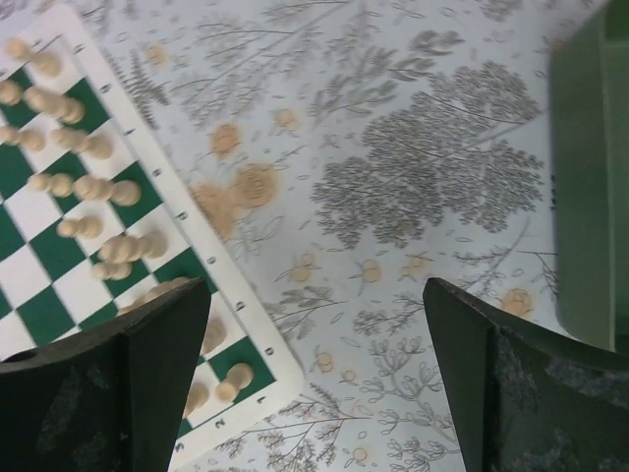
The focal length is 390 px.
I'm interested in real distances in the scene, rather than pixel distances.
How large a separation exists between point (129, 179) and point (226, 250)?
0.293 feet

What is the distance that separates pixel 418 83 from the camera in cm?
24.9

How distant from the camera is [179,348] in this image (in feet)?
0.394

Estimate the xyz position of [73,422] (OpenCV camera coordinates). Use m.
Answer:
(-0.045, 0.033, 0.070)

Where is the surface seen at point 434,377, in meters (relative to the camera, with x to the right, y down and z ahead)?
(0.077, 0.090, 0.252)

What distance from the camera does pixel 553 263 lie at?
239 mm

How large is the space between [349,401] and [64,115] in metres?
0.281

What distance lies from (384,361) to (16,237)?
0.291 meters

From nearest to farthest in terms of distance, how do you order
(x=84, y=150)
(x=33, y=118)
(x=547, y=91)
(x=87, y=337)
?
1. (x=87, y=337)
2. (x=547, y=91)
3. (x=84, y=150)
4. (x=33, y=118)

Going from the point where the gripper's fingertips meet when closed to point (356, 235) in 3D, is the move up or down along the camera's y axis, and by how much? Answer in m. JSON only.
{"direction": "up", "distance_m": 0.022}

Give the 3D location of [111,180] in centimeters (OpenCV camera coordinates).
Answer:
(-15.1, -4.4, 27.9)

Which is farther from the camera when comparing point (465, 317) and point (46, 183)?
point (46, 183)

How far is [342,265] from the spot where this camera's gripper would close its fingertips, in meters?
0.110

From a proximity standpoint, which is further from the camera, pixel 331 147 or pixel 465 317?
pixel 331 147

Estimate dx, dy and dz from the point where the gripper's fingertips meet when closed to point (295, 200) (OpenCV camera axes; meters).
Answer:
(-0.014, -0.046, 0.112)

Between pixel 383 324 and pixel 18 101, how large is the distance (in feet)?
1.037

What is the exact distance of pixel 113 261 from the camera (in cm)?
23.0

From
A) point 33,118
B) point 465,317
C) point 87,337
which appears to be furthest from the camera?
point 33,118

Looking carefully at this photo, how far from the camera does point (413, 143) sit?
0.820ft

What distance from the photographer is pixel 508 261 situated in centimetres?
24.3

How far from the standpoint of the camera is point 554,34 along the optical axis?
23.7 centimetres

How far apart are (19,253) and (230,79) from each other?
210 mm

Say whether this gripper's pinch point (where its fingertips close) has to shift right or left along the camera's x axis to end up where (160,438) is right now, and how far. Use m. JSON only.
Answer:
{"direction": "left", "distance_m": 0.042}

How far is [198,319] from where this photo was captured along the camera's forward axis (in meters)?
0.138

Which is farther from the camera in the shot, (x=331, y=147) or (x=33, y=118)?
(x=33, y=118)

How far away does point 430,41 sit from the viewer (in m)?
0.247

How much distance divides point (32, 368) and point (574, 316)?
0.250m
